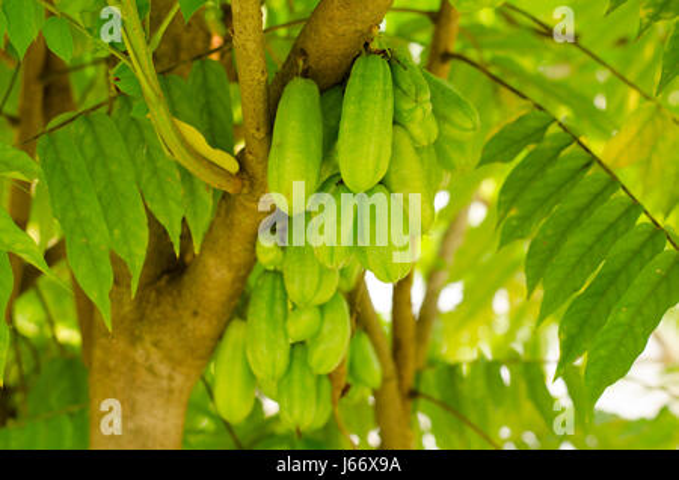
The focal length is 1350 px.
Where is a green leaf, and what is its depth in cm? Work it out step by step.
Pixel: (79, 216)
Endpoints: (55, 132), (109, 328)
Span in pixels = √((109 − 55)² + (328 − 132)²) = 203 px
Real span ≈ 11.0 cm
Depth = focal length × real span / span in pixels = 1350 × 11.0 / 203 = 73.2 cm
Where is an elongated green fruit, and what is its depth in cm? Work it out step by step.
Pixel: (365, 124)
Endpoints: (359, 190), (373, 55)
Span in pixels = √((373 − 359)² + (190 − 55)²) = 136 px
Real span ≈ 6.7 cm
Depth = focal length × real span / span in pixels = 1350 × 6.7 / 136 = 66.5 cm
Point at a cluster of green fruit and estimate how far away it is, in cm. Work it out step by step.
Pixel: (311, 275)
Endpoints: (242, 420), (405, 58)
Span in pixels = √((405 − 242)² + (420 − 58)²) = 397 px
Real span ≈ 21.3 cm
Depth = focal length × real span / span in pixels = 1350 × 21.3 / 397 = 72.4 cm
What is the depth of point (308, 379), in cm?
79.2
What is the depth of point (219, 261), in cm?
78.8
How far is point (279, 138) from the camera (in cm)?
67.2
